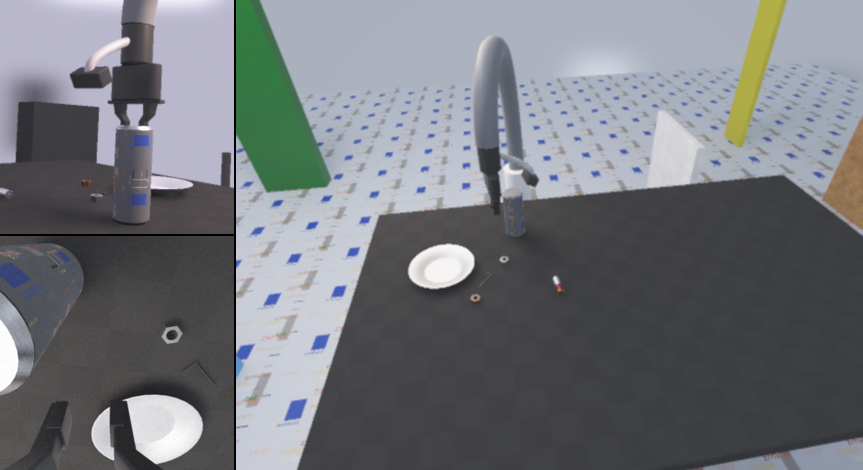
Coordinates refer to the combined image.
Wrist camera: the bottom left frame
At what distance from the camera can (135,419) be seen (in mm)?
275

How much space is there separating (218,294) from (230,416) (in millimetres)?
197

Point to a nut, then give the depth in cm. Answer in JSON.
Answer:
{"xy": [173, 337], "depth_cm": 20.5}

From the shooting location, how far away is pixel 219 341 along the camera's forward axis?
8.40 inches

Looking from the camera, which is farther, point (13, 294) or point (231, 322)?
point (231, 322)

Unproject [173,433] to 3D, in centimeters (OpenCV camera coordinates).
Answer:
(8.9, 12.5, 29.1)

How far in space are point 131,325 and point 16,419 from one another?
0.22 meters

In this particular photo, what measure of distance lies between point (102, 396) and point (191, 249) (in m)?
0.20

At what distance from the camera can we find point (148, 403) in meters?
0.26

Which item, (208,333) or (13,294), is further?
(208,333)

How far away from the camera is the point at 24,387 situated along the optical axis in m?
0.25

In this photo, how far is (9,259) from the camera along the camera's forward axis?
74mm

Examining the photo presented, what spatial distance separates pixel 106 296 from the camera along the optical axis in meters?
0.19

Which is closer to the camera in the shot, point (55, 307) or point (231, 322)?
point (55, 307)

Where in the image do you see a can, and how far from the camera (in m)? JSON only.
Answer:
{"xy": [13, 311], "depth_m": 0.059}

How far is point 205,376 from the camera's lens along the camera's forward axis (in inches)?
9.31

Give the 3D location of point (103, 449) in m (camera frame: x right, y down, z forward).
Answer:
(-0.021, 0.148, 0.288)

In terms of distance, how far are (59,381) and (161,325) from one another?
14.4 centimetres

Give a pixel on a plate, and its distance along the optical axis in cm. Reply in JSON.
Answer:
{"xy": [154, 427], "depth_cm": 28.6}

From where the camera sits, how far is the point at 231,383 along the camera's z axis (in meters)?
0.25
